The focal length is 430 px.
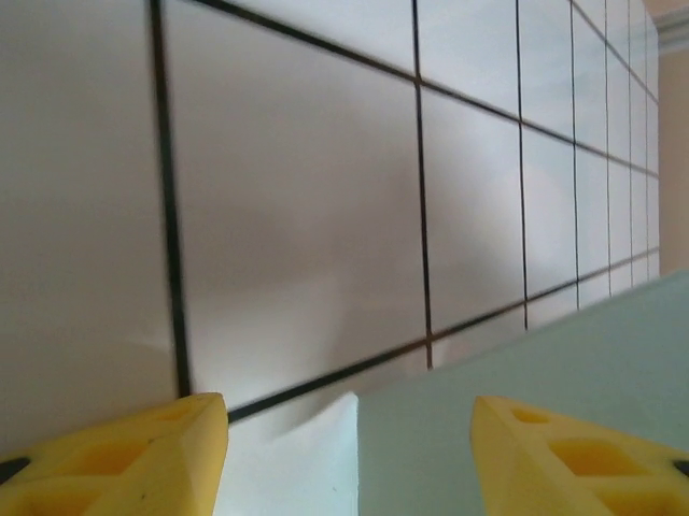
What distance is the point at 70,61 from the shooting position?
79 millimetres

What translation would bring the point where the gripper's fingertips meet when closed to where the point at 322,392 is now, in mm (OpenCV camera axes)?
(-7, 5, 32)

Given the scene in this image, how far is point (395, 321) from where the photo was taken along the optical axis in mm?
152

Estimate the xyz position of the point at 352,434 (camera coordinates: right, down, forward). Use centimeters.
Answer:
(0.3, 5.6, 13.6)

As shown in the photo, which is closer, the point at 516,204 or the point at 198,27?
the point at 198,27

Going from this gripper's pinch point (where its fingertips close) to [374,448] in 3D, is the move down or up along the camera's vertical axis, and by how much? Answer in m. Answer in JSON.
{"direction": "down", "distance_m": 0.025}

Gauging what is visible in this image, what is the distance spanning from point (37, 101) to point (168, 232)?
1.29 inches

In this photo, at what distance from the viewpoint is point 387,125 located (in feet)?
0.484

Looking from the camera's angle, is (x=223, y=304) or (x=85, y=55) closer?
(x=85, y=55)

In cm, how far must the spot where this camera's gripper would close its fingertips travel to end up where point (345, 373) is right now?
4.0

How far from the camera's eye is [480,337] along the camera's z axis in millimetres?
200

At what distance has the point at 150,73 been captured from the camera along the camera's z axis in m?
0.090

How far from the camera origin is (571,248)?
0.986 feet

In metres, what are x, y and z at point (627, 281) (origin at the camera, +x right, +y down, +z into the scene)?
(0.297, 0.022, 0.441)

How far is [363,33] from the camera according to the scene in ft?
0.454

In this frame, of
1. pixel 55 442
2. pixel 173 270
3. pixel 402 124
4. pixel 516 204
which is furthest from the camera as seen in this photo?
pixel 516 204

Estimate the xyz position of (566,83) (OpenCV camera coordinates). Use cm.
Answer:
(15.5, -12.3, 29.2)

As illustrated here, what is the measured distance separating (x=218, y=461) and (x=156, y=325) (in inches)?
1.24

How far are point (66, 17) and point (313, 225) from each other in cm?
7.2

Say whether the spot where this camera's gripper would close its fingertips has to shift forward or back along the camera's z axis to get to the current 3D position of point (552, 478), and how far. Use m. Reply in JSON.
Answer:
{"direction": "back", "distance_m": 0.033}

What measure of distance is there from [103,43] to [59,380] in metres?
0.065

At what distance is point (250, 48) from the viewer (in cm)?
10.7

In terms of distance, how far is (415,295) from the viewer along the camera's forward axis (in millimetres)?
160

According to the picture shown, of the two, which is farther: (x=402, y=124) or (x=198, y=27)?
(x=402, y=124)

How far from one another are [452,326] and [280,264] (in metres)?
0.096

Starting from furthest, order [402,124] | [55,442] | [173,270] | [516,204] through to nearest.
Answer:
[516,204] > [402,124] > [173,270] > [55,442]

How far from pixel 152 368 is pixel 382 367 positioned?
80 millimetres
